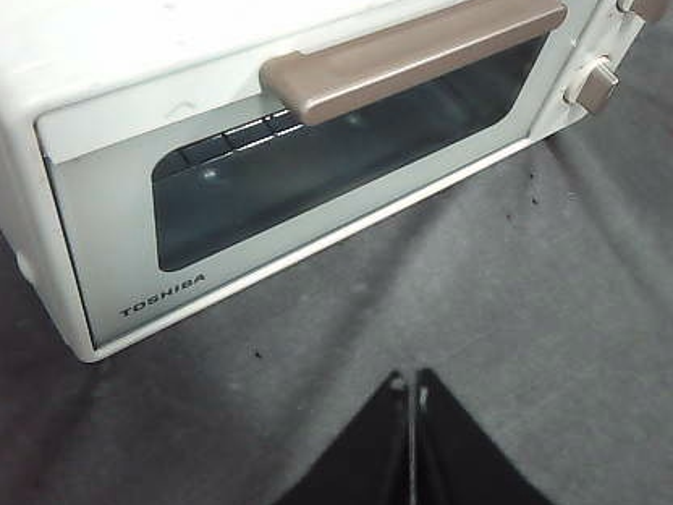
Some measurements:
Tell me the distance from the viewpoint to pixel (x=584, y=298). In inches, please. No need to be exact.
18in
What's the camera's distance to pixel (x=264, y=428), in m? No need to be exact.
0.39m
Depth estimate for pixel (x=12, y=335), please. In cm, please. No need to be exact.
40cm
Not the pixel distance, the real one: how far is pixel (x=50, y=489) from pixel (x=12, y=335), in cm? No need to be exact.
8cm
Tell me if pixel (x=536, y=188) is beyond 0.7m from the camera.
no
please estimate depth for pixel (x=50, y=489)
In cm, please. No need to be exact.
36cm
